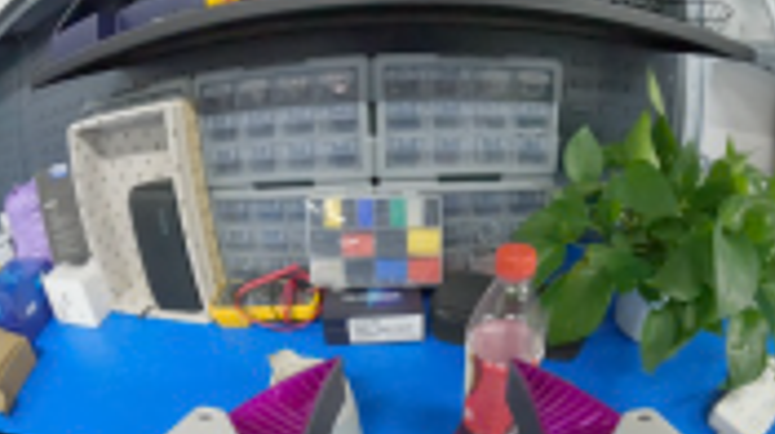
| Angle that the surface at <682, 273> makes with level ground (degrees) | 72 deg |
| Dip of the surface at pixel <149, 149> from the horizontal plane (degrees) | 87 deg |
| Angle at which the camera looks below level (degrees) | 20 deg |
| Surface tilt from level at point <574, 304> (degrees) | 65 deg |
